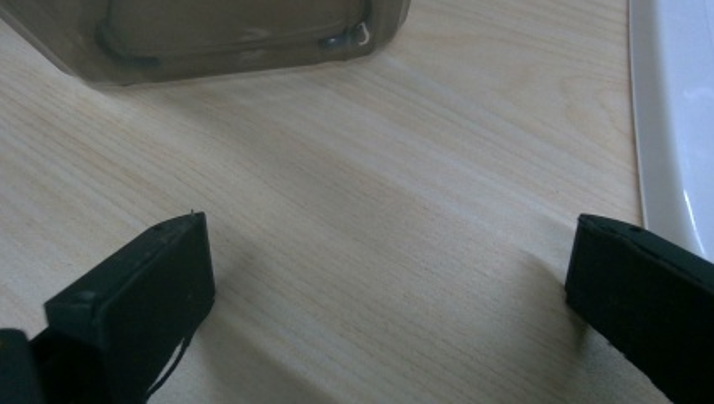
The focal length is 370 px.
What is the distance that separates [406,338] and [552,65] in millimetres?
112

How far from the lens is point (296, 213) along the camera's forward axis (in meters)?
0.11

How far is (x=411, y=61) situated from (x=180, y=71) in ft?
0.27

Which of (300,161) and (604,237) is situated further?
(300,161)

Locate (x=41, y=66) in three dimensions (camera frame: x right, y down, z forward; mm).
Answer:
(-116, -50, 134)

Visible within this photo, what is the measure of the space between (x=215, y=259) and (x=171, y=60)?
7.0 cm

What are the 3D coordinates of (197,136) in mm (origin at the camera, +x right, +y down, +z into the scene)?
(-52, -22, 120)

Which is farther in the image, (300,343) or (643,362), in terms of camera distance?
(300,343)

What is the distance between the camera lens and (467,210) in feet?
0.35

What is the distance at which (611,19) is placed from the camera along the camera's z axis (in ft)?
0.48

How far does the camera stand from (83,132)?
4.74 inches

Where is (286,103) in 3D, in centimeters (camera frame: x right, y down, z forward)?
(-2.4, -3.4, 12.6)

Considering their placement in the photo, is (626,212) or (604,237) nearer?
(604,237)

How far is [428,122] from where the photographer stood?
0.12m

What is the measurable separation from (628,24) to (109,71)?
0.628ft

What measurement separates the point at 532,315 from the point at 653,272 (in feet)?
0.12

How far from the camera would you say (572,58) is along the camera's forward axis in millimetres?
135

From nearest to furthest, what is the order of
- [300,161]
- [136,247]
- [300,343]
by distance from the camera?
[136,247] → [300,343] → [300,161]

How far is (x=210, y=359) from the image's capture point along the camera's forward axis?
0.295 ft

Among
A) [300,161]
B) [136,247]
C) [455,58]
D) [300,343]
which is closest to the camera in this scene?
[136,247]

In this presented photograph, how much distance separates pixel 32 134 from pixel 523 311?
160mm

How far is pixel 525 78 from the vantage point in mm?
131

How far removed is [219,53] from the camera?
0.397ft
